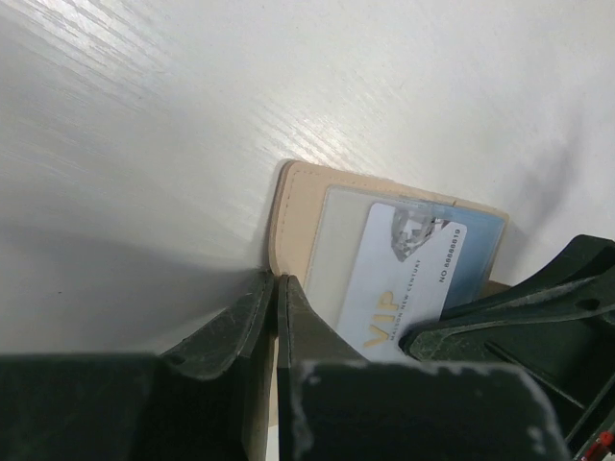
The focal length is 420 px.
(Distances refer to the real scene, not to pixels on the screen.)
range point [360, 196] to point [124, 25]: 10 cm
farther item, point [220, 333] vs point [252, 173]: Point [252, 173]
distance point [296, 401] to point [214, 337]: 6 cm
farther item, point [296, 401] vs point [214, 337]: Point [214, 337]
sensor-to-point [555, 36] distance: 21 cm
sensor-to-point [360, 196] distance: 16 cm
